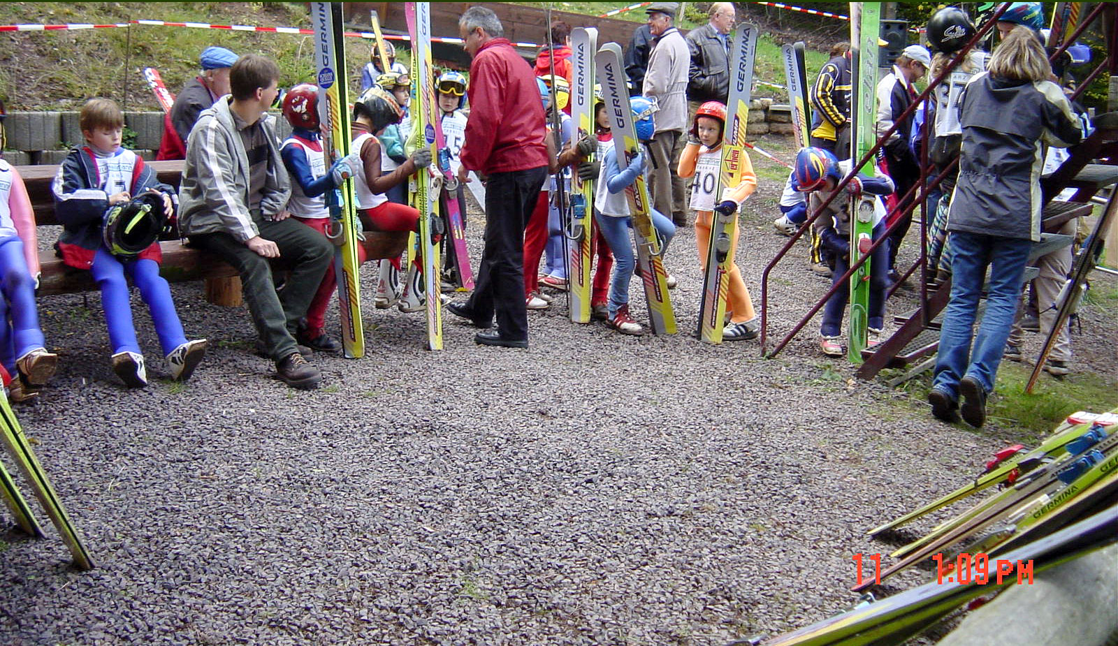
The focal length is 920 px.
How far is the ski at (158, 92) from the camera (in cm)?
756.2
